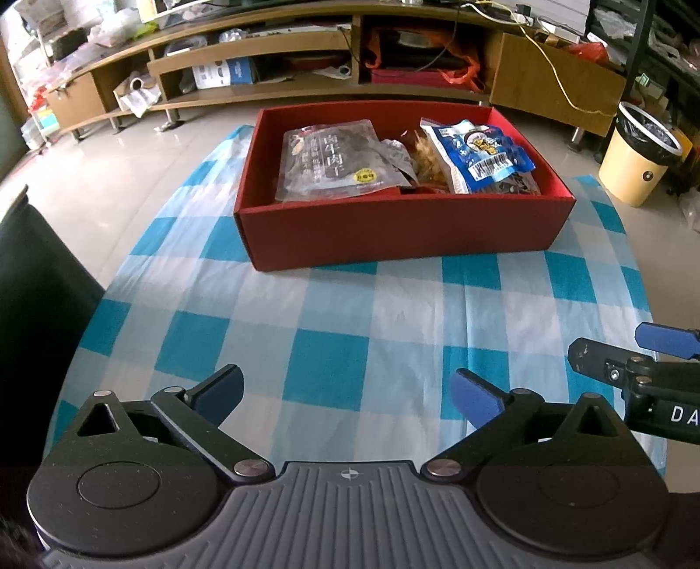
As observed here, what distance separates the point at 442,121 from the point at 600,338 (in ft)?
0.97

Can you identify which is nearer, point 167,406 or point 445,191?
point 167,406

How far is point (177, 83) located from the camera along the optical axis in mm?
898

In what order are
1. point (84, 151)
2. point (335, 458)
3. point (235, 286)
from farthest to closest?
point (84, 151) > point (235, 286) > point (335, 458)

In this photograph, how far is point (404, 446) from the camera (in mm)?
199

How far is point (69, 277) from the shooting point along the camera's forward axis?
25.2cm

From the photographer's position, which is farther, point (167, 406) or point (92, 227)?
point (92, 227)

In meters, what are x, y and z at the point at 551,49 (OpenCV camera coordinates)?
(0.553, -0.673, 0.568)

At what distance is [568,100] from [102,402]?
3.402 feet

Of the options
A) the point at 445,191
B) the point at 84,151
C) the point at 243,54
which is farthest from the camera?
the point at 84,151

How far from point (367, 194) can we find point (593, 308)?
23.9 cm

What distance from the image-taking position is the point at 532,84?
68.5 cm

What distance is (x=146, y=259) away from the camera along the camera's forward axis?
289 millimetres

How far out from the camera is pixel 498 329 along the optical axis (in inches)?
9.55

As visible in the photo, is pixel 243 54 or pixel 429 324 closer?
pixel 429 324

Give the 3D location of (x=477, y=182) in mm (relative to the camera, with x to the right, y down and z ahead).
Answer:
(110, -97, 254)

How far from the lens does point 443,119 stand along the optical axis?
34.3 cm

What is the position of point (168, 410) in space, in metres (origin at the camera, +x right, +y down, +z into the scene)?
(-0.052, 0.033, 0.080)

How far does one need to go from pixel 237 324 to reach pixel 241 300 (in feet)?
0.07

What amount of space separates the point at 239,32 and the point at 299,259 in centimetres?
90.7

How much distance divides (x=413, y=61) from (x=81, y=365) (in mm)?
1033

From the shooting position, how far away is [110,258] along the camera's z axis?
0.67 m

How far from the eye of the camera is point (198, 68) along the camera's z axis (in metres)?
0.85
